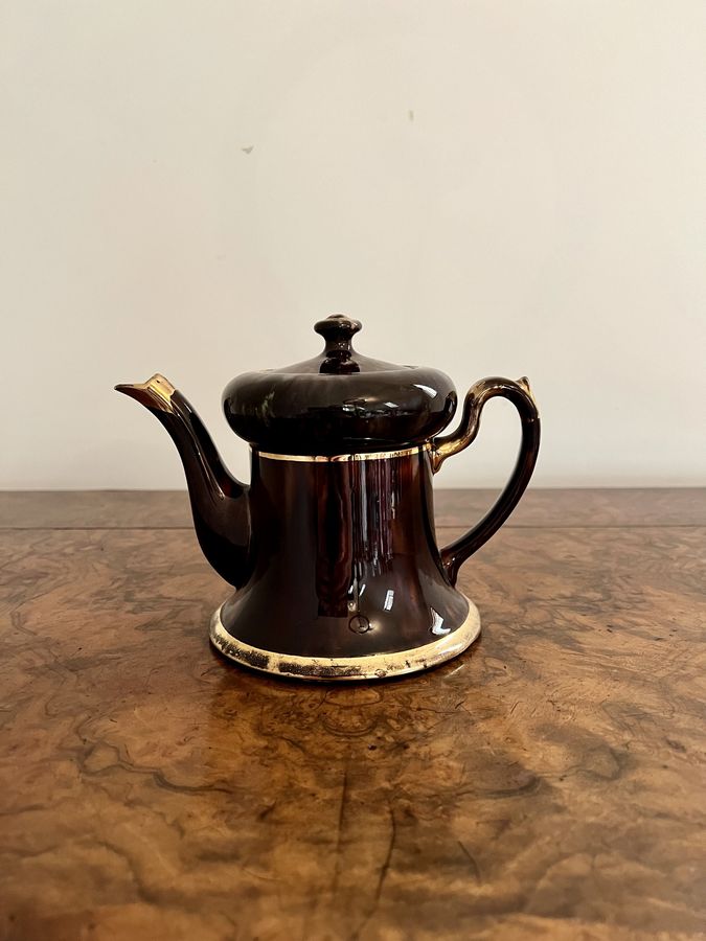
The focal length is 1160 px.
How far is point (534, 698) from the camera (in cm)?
50.8
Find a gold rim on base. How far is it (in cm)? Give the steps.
Position in the image: (347, 663)
Opposite edges: (224, 655), (477, 636)
Size in the image = sqrt((477 - 224)**2 + (655 - 636)**2) = 254 px
Real size ~ 11.5 cm
Distance = focal length * real size / size in the image = 1160 * 11.5 / 254 = 52.5 cm
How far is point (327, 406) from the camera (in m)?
0.50
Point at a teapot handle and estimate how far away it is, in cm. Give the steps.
Position in the image: (519, 471)
Opposite edges: (454, 583), (508, 381)
Size in the image = sqrt((508 - 454)**2 + (583 - 381)**2) = 209 px
Real size ~ 10.3 cm
Distance = focal length * real size / size in the image = 1160 * 10.3 / 209 = 57.2 cm
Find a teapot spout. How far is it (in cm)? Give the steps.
Position in the image: (203, 480)
Opposite edges: (155, 375), (247, 578)
Size in the image = sqrt((247 - 155)**2 + (578 - 375)**2) = 223 px
Real size ~ 11.1 cm
Distance = focal length * real size / size in the image = 1160 * 11.1 / 223 = 57.7 cm
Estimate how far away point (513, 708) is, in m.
0.50
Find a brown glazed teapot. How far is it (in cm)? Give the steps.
Position in the image: (338, 511)
Opposite edges: (322, 320), (354, 678)
Size in the image = sqrt((354 - 322)**2 + (678 - 320)**2) = 359 px
Real size ~ 16.4 cm
Distance = focal length * real size / size in the image = 1160 * 16.4 / 359 = 53.0 cm
